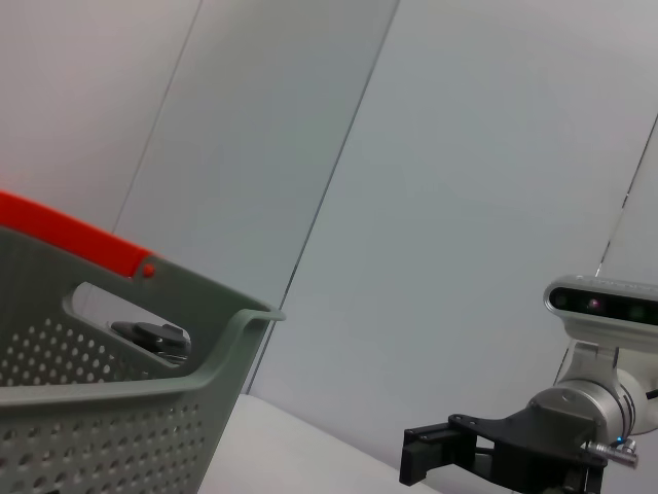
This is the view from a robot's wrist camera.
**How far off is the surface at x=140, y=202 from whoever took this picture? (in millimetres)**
I'd estimate 595 mm.

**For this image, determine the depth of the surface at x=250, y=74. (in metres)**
Somewhere near 0.67 m.

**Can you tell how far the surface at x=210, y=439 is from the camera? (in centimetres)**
Looks like 34 cm.

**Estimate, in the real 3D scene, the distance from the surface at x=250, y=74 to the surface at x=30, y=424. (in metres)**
The distance is about 0.52 m.

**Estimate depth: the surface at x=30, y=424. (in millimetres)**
It's about 215 mm away.

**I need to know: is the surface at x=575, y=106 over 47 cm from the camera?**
yes

